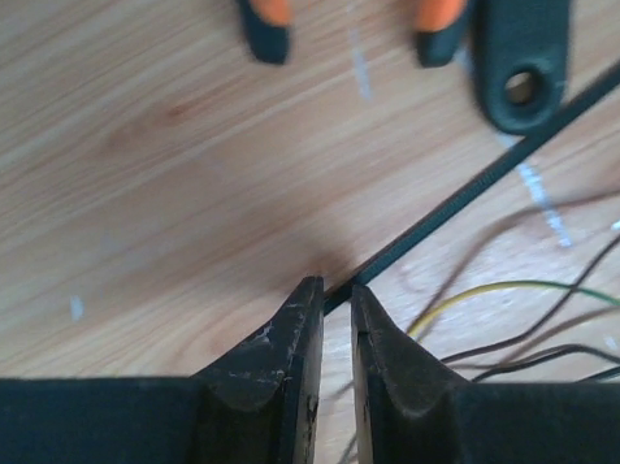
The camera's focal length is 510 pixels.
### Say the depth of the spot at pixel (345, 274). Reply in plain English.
From the viewpoint of this photo, the spot at pixel (345, 274) is 150 millimeters away.

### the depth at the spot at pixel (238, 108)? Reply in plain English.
From the viewpoint of this photo, the spot at pixel (238, 108) is 129 millimeters away.

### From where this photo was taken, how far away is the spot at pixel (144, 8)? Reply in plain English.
In this image, the depth of the spot at pixel (144, 8) is roughly 118 millimeters.

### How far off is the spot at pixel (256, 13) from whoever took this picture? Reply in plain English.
The distance from the camera to the spot at pixel (256, 13) is 106 millimeters.

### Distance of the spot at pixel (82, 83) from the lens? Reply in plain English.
The distance between the lens and the spot at pixel (82, 83) is 124 millimeters.

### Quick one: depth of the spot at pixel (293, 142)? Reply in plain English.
The camera is separated from the spot at pixel (293, 142) by 133 millimeters.

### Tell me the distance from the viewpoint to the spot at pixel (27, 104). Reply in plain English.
The camera sees the spot at pixel (27, 104) at a depth of 125 millimeters.

